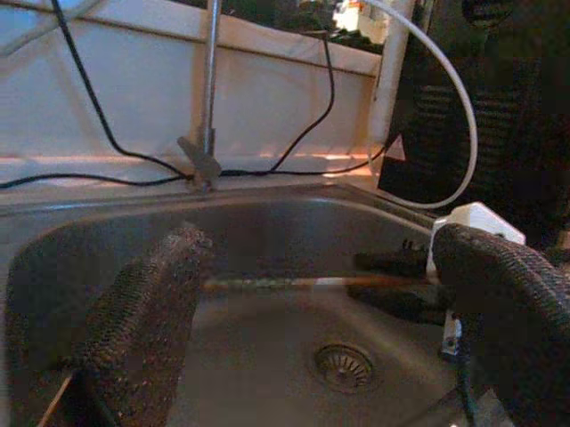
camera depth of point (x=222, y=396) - 0.41 meters
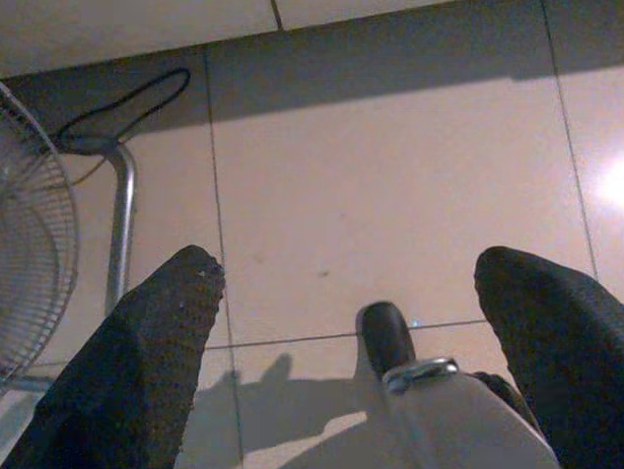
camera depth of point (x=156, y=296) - 0.08 meters
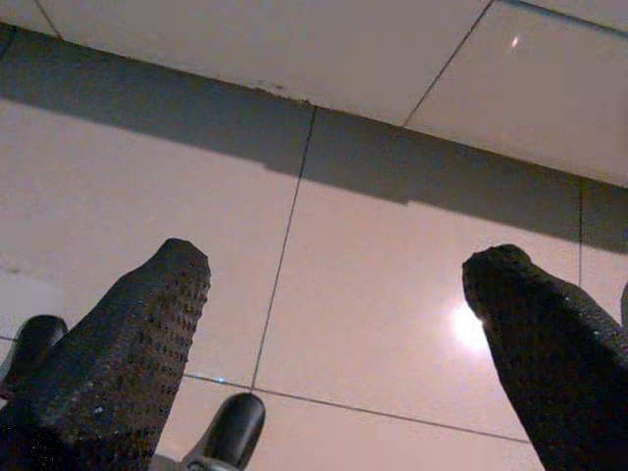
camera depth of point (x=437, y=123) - 0.68 meters
